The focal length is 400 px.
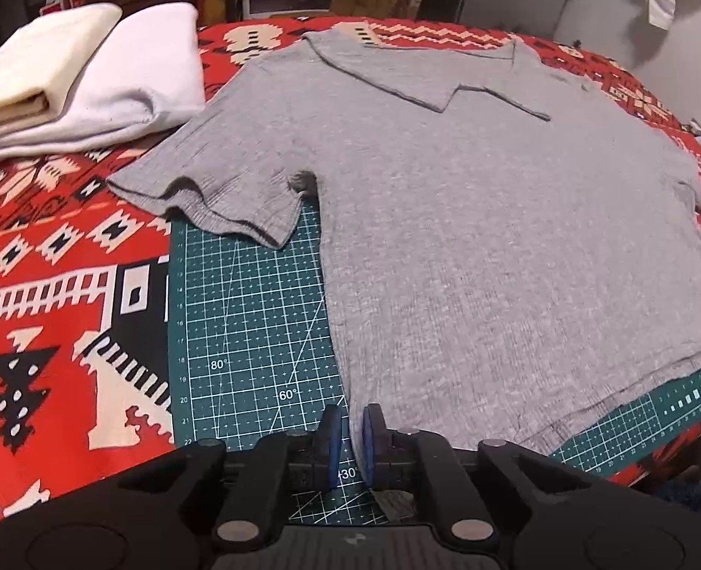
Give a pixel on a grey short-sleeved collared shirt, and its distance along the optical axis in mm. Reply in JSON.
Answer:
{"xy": [490, 227], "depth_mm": 243}

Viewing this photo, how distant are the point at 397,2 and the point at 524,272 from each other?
169.2 centimetres

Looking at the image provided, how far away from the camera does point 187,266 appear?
209mm

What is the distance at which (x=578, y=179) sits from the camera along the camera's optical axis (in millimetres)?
287

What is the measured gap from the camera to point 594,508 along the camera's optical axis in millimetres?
57

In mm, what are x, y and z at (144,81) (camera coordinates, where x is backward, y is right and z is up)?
(-269, -171, 175)

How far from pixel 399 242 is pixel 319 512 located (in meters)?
0.150

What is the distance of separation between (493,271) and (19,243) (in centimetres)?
32.1

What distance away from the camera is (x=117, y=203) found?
0.770 ft

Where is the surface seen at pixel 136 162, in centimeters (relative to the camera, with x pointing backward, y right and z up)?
(-25.2, -15.5, 9.3)

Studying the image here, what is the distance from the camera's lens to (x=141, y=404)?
0.545 feet

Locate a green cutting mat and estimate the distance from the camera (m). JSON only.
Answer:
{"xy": [251, 324], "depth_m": 0.194}

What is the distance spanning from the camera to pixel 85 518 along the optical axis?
52mm

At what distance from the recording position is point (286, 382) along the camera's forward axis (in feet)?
0.589

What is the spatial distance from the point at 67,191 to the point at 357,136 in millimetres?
225

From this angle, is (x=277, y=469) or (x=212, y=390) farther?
(x=212, y=390)

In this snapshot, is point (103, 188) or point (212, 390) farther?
point (103, 188)

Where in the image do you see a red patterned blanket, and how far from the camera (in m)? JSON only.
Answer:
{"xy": [37, 297], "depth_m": 0.190}

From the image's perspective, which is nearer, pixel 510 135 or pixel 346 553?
pixel 346 553

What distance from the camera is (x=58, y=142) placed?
256mm
